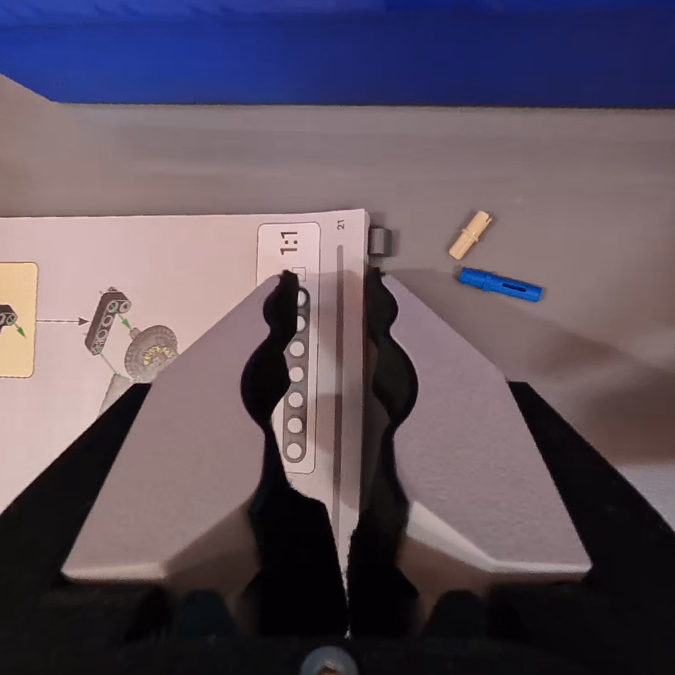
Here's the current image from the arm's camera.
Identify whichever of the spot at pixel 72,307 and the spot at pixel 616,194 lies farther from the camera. the spot at pixel 72,307
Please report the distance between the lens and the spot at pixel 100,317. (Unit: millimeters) 169 mm
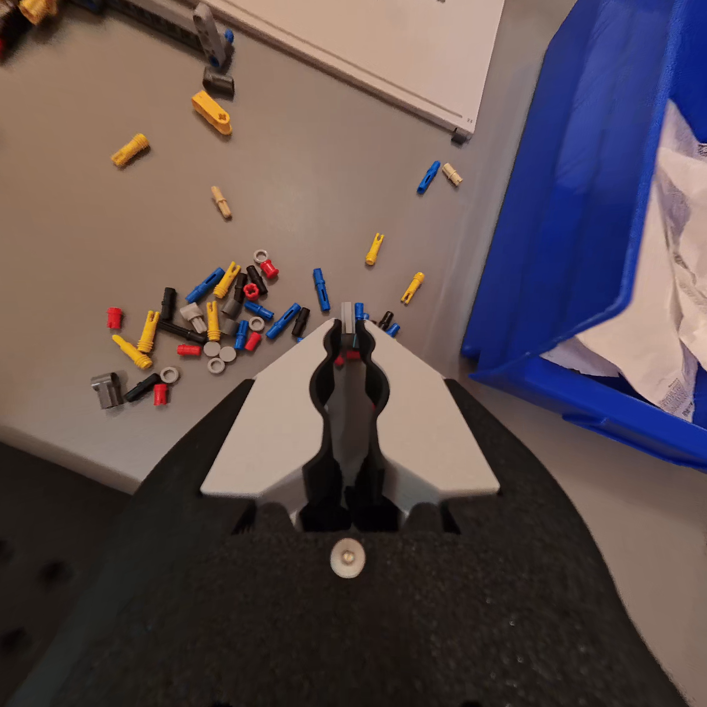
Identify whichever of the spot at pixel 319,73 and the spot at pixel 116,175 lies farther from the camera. the spot at pixel 319,73
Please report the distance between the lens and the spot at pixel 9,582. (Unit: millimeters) 108 mm
